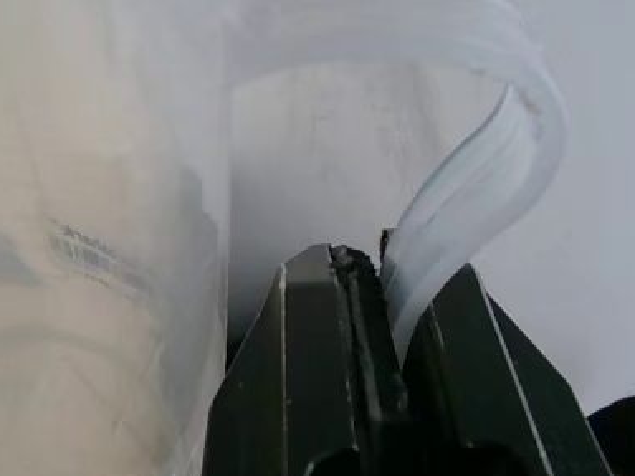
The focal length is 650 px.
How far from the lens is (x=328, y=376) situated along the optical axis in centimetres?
6.2

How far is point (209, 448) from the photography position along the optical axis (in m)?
0.059

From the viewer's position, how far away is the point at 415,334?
68 millimetres

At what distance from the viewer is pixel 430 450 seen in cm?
6.1

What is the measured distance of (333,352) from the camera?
2.51 inches

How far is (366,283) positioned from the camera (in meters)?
0.074
